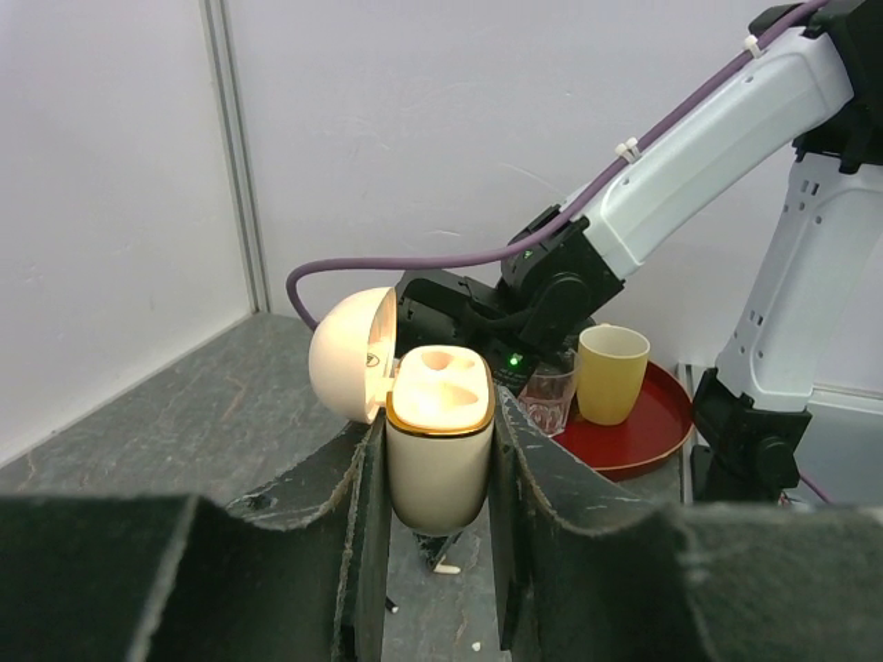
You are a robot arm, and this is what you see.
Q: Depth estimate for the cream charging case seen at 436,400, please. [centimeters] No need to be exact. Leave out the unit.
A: 11
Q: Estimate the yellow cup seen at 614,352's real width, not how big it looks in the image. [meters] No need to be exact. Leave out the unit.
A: 0.07
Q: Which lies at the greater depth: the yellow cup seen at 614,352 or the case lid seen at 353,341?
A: yellow cup
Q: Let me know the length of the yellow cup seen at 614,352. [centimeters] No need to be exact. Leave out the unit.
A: 12
